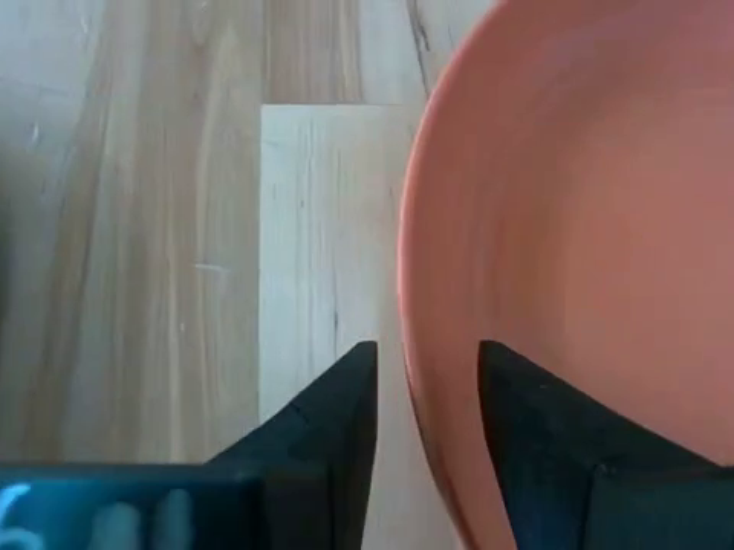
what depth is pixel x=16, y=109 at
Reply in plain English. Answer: Pixel x=16, y=109 has a depth from the camera of 14.6 centimeters.
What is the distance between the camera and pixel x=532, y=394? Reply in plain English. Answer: From the look of it, pixel x=532, y=394 is 7.7 centimeters from the camera.
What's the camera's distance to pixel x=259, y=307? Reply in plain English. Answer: Pixel x=259, y=307 has a depth from the camera of 12.9 centimeters.
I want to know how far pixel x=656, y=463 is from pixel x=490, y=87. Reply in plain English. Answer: The vector from pixel x=656, y=463 to pixel x=490, y=87 has a length of 10.0 centimeters.
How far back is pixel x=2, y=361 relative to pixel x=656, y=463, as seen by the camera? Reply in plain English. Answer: With pixel x=656, y=463 set to zero depth, pixel x=2, y=361 sits at 6.4 centimeters.
